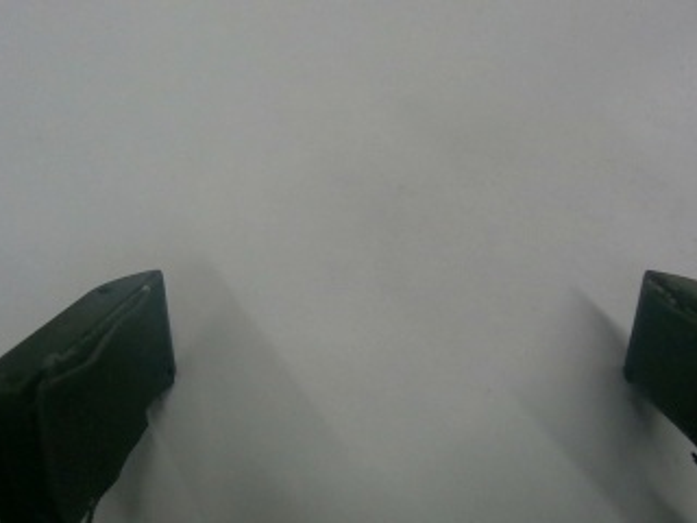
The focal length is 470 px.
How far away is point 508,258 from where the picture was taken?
117mm

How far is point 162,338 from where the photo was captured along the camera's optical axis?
0.285 feet

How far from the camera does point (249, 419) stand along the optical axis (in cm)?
10.2

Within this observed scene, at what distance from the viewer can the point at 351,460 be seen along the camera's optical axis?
0.099 m

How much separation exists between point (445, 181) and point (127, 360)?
8.7 cm

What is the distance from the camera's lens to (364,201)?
123mm

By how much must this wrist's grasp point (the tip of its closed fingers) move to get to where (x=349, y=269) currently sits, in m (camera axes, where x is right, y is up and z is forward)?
(-0.010, 0.007, 0.003)

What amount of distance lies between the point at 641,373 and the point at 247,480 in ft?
0.262

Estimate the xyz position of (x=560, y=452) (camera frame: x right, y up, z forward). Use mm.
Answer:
(45, -41, 99)

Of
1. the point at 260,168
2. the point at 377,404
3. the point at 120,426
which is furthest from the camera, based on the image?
the point at 260,168

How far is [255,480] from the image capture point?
9.8 centimetres

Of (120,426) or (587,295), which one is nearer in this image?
(120,426)

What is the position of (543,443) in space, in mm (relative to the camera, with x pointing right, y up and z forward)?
(42, -39, 100)

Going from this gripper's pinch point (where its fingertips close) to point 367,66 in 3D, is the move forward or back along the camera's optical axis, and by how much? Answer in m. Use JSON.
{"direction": "forward", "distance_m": 0.030}

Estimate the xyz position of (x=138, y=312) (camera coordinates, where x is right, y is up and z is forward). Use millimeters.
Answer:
(-35, -9, 79)

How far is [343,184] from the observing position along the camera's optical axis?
0.125 meters

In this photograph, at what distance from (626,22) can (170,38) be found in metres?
0.145

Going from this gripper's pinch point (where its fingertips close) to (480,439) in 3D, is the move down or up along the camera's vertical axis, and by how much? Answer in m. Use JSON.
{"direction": "down", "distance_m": 0.029}

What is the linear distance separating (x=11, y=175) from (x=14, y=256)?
2.4 cm

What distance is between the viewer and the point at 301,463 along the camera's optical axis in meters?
0.099

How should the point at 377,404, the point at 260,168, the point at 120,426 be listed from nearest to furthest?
the point at 120,426 < the point at 377,404 < the point at 260,168

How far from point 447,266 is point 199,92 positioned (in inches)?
3.42

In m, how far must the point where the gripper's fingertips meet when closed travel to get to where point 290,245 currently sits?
0.029

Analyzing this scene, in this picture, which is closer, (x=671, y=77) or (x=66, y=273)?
(x=66, y=273)

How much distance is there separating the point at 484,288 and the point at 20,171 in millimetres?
125

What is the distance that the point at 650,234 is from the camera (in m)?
0.120
